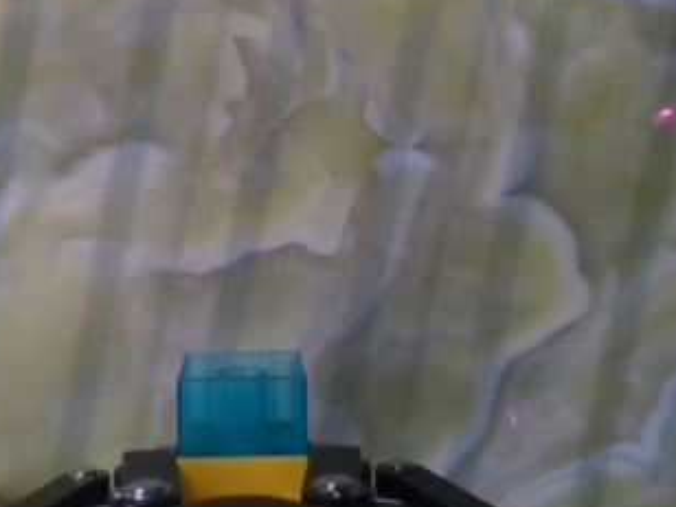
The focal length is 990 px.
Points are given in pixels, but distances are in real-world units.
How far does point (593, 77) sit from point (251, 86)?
0.105m

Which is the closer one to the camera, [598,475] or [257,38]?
[257,38]

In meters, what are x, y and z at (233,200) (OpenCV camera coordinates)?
(-0.032, -0.016, 0.303)

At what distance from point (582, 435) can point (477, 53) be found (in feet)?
0.402

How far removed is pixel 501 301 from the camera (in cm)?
31.3

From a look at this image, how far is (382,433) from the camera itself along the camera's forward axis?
315 mm

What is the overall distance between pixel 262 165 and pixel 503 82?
0.078 m

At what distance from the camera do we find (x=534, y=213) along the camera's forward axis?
0.311 metres

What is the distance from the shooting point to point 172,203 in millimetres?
302

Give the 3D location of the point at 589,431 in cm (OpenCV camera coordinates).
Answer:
(7.7, 5.5, 31.9)

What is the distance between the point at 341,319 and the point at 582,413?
80 millimetres

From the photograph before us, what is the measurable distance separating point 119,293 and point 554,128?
0.469ft

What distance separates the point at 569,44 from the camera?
0.306 meters

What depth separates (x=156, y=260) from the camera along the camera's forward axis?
11.95 inches

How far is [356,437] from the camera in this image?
314mm

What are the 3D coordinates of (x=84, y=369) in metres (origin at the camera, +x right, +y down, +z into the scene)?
(-0.079, 0.036, 0.305)

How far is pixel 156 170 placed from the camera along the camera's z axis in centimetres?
30.0

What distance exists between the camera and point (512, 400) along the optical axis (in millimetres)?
316
